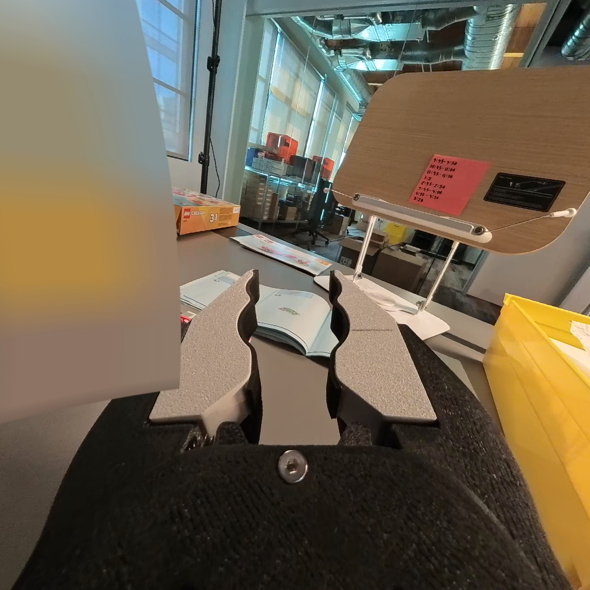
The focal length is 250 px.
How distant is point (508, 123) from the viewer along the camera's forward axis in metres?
0.335

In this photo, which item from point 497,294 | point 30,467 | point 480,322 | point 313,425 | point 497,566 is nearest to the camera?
point 497,566

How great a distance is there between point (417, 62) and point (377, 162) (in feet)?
15.150

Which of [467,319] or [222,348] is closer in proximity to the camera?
[222,348]

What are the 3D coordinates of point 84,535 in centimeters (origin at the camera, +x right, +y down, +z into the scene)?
(-3.7, 4.3, 4.4)

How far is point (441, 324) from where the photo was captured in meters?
0.437

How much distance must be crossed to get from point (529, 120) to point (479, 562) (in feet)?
1.573

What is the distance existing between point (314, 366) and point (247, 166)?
4076 mm

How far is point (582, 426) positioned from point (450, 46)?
15.986 feet

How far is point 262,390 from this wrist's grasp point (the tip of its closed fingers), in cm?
11.6

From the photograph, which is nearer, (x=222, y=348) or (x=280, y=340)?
(x=222, y=348)

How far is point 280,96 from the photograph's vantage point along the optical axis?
4.204m

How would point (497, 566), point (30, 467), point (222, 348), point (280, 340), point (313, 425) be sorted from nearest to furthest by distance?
point (497, 566) → point (222, 348) → point (30, 467) → point (313, 425) → point (280, 340)

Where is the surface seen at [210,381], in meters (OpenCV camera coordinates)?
(-0.024, 0.025, 0.072)

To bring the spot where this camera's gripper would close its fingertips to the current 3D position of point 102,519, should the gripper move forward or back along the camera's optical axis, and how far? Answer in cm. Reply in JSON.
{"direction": "back", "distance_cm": 10.8}

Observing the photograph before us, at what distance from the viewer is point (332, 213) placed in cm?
408.9

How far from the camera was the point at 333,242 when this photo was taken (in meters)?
4.796

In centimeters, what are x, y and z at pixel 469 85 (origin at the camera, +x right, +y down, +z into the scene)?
(25.7, -31.0, 36.5)

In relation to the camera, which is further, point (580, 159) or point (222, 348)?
point (580, 159)

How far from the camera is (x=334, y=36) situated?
319.5 centimetres

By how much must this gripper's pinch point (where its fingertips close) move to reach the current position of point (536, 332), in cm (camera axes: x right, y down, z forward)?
(22.3, 4.8, 7.4)

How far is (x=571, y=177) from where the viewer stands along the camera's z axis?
0.295 meters

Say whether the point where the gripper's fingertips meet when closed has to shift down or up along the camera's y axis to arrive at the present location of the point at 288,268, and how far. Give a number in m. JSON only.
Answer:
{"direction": "up", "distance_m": 0.043}

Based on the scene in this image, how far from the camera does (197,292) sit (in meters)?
0.333

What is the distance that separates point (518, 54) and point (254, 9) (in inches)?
127.04

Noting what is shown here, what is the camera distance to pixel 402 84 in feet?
1.385

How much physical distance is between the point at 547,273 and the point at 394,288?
383.7cm
